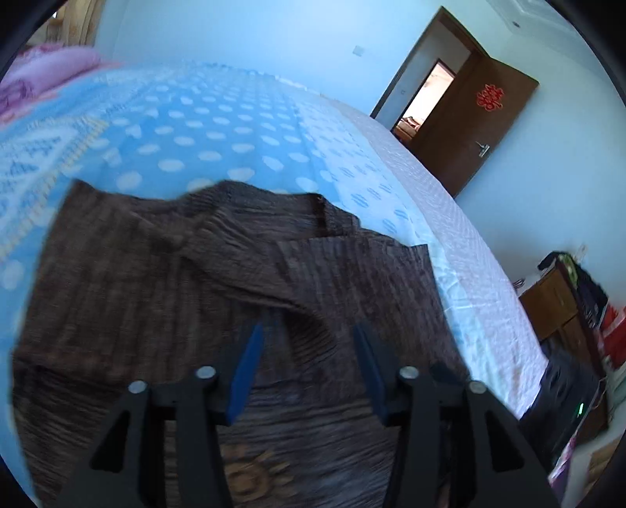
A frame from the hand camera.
Query: How far away from the viewer does the spot at pixel (402, 238) sit?
A) 33.0 centimeters
B) 18.9 centimeters
Result: A
Query: Depth of the dotted blue bedsheet near (218, 129) from the viewer?
A) 5.9 centimeters
B) 32.5 centimeters
C) 10.4 centimeters
D) 18.4 centimeters
Result: B
Query: Tell me the distance from the viewpoint to the brown knit sweater near (176, 282).
A) 7.2 centimeters
B) 14.8 centimeters
Result: B
Query: In three-dimensional space, how far apart are the dotted blue bedsheet near (218, 129) and the spot at pixel (290, 292)?
A) 31.6 centimeters
B) 15.6 centimeters
Result: A
Query: depth check: the spot at pixel (138, 196) vs the spot at pixel (266, 360), which is farther
A) the spot at pixel (138, 196)
B) the spot at pixel (266, 360)
Result: A
Query: Checking: how far is the spot at pixel (290, 292) from my camera right now?
A) 49.8 centimeters
B) 10.0 centimeters
C) 29.1 centimeters
D) 17.1 centimeters
Result: D
Query: I need to know: is the spot at pixel (485, 149) nearer the camera than the spot at pixel (310, 393) is?
A) Yes
B) No
Result: B
